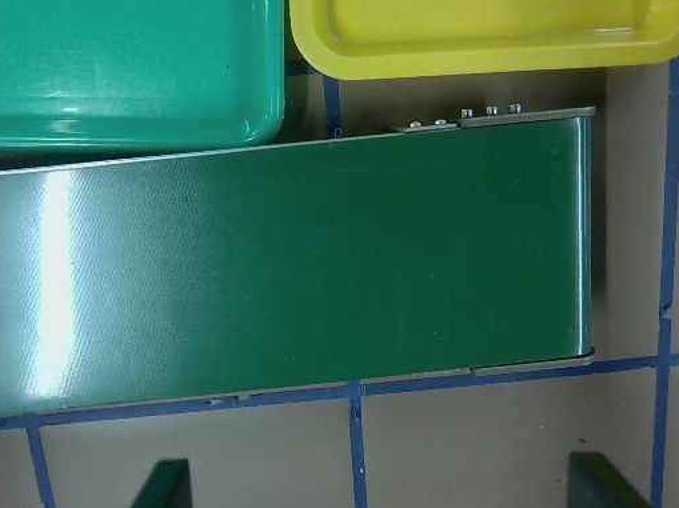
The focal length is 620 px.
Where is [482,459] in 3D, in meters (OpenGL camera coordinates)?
(0.111, -0.161, -0.489)

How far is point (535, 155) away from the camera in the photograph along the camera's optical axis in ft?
1.185

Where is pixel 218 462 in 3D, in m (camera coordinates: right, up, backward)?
(-0.093, -0.160, -0.478)

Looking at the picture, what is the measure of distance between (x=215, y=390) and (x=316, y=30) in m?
0.231

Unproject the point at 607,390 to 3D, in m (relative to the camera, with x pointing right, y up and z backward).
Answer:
(0.205, -0.104, -0.479)

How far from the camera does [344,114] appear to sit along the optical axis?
420mm

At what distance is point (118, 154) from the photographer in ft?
1.294

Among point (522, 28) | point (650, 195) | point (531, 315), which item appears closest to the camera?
point (531, 315)

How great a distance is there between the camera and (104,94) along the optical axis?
404mm

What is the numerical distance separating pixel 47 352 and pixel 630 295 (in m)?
0.402

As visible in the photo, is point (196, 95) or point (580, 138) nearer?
point (580, 138)

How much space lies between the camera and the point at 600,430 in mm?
488

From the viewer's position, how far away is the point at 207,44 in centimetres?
39.9

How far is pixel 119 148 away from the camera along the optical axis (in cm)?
39.0

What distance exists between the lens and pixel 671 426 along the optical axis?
0.490m

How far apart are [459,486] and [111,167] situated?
353mm

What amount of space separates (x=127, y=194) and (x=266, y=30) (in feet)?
0.429

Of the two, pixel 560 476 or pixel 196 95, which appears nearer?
pixel 196 95

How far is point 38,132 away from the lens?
39.4cm

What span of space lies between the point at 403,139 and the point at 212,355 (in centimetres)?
17.4

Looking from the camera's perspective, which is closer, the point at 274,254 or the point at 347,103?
the point at 274,254

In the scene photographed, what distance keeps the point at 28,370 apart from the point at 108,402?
52 mm

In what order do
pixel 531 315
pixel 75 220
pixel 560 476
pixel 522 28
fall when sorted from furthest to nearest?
pixel 560 476, pixel 522 28, pixel 531 315, pixel 75 220
